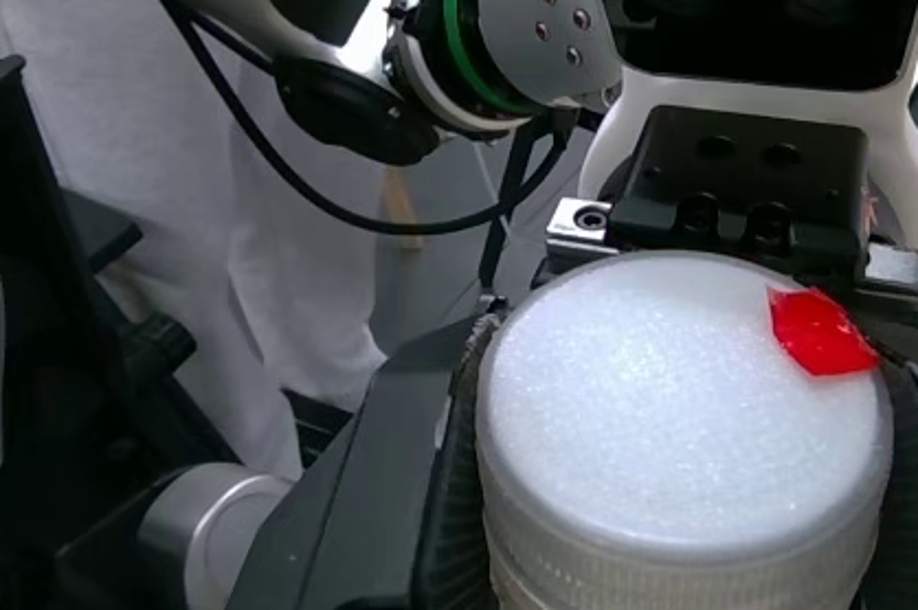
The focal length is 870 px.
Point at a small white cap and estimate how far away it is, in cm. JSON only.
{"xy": [684, 486], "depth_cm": 6.9}
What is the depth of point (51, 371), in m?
0.56
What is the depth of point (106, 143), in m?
0.68
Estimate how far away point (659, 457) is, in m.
0.07
